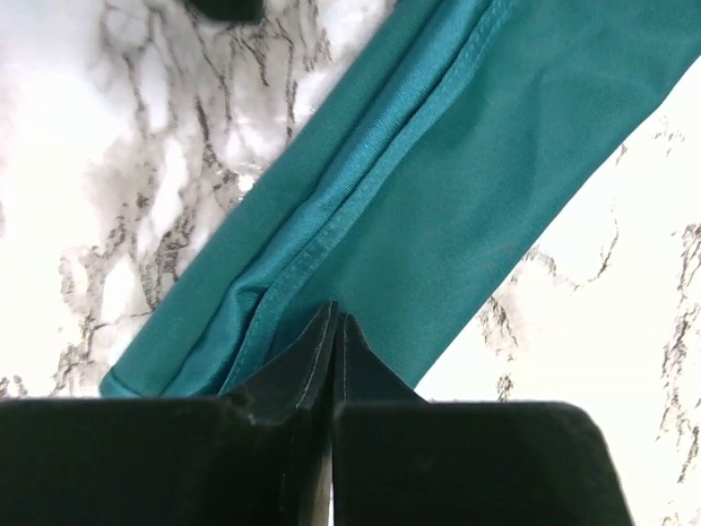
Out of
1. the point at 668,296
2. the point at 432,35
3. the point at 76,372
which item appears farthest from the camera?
the point at 668,296

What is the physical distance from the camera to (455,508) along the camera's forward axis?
0.029m

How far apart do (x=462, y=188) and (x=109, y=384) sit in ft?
0.456

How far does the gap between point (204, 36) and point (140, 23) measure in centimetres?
1.8

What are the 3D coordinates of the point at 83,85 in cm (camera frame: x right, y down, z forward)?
(-8.0, -5.3, 13.4)

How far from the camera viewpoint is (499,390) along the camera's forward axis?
179 mm

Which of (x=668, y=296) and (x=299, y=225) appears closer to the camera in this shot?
(x=299, y=225)

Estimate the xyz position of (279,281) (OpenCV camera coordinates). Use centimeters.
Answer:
(-2.3, 0.6, 14.4)

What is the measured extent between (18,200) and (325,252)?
0.098 m

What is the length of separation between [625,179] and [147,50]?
16.9 cm

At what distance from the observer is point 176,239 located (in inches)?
5.85

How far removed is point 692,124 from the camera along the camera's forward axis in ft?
0.523

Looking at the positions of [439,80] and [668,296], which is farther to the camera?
[668,296]

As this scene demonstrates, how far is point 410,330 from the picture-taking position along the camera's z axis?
160 millimetres

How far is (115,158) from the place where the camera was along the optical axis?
0.140 meters

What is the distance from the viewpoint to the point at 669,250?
17.1 centimetres

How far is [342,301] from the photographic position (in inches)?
6.07

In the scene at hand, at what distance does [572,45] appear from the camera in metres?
0.143

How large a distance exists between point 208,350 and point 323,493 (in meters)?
0.065

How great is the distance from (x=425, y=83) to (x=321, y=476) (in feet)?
0.372

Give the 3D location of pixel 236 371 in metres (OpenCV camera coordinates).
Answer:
(-0.037, 0.035, 0.144)

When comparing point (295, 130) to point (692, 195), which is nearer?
point (295, 130)

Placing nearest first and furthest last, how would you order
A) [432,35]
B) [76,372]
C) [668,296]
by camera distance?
[432,35]
[76,372]
[668,296]
